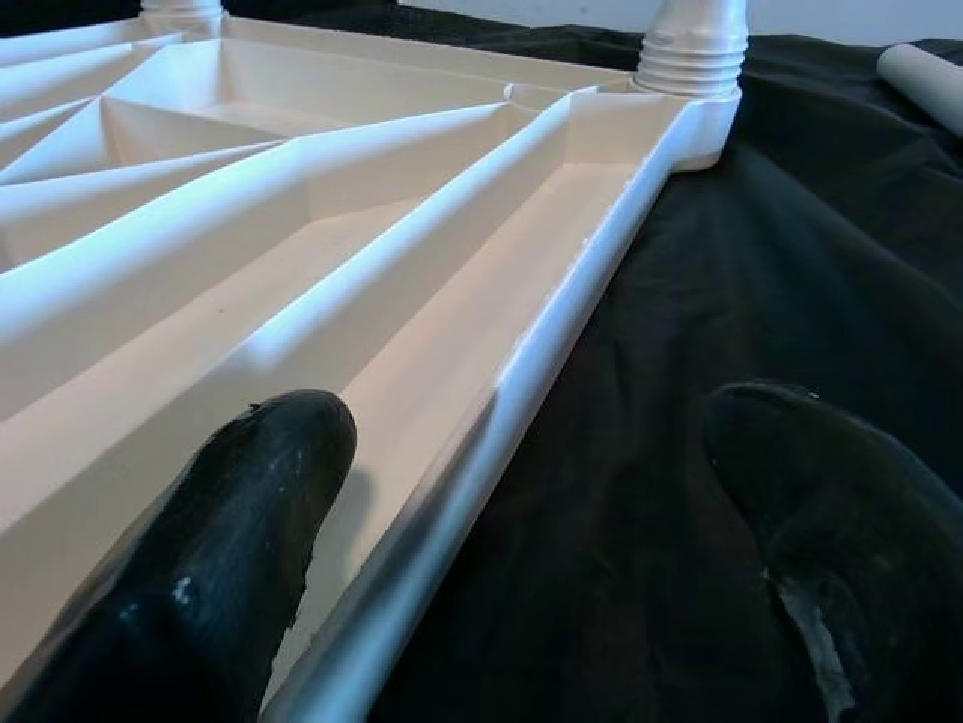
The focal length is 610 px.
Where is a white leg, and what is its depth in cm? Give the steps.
Pixel: (694, 45)
Endpoints: (643, 48), (745, 48)
Span in pixels = 745 - 643 = 102 px
True span ≈ 4.5 cm
Depth = focal length × true span / span in pixels = 610 × 4.5 / 102 = 26.9 cm
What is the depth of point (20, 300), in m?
0.132
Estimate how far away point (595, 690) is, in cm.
10.3
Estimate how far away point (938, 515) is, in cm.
6.0
